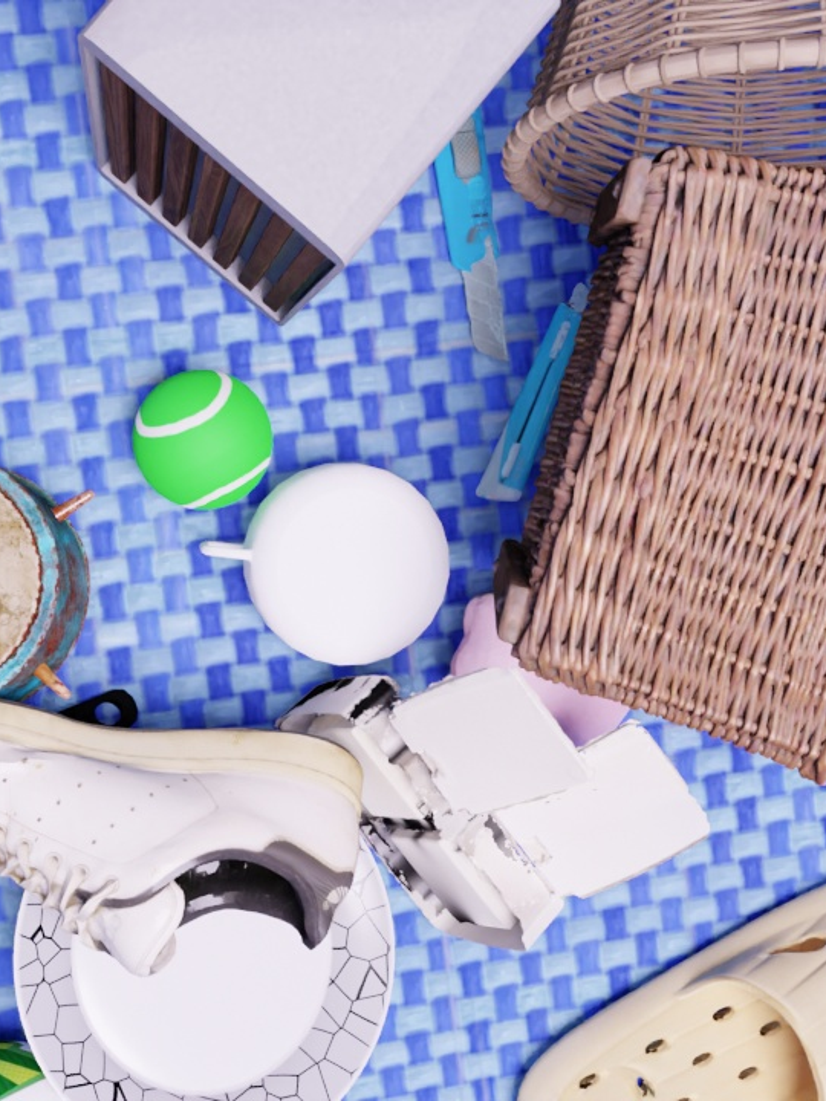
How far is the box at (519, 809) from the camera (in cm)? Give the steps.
Endpoints: (322, 683), (528, 946)
Physical span ≈ 15.1 cm
Apparent span = sqrt((528 - 322)^2 + (946 - 683)^2) = 334 px
Focal length ≈ 1400 px
Depth = focal length * physical span / apparent span = 1400 * 15.1 / 334 = 63.3 cm
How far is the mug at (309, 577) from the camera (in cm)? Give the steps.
Endpoints: (278, 483), (418, 638)
Physical span ≈ 9.9 cm
Apparent span = sqrt((418 - 278)^2 + (638 - 483)^2) = 209 px
Depth = focal length * physical span / apparent span = 1400 * 9.9 / 209 = 66.3 cm
